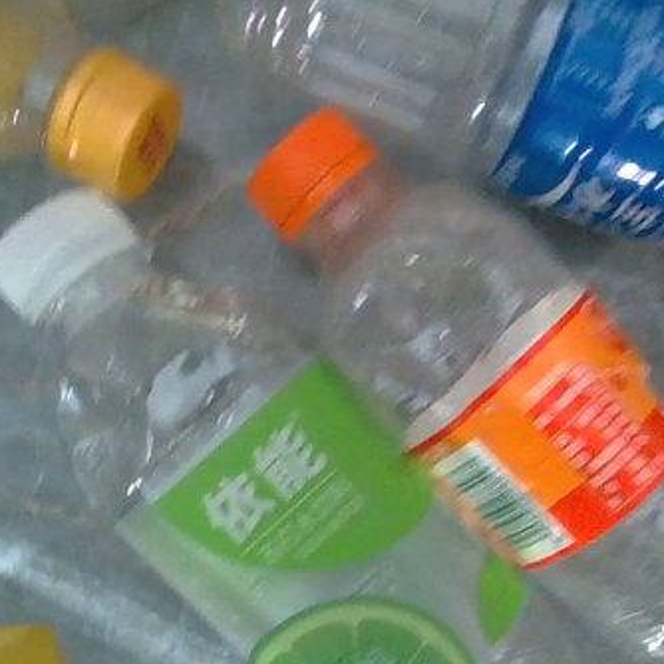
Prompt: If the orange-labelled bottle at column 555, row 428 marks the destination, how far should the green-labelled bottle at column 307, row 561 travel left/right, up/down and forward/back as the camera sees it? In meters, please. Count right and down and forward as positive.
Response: (+0.052, -0.027, +0.007)

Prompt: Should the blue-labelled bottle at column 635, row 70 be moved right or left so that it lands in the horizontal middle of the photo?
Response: left

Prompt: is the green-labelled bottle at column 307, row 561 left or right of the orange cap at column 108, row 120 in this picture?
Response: right

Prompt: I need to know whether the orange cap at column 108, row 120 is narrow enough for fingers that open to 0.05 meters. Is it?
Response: Yes.

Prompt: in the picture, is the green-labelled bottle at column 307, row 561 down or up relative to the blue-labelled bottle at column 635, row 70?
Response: down

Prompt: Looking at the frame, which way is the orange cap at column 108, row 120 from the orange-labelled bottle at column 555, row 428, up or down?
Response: up

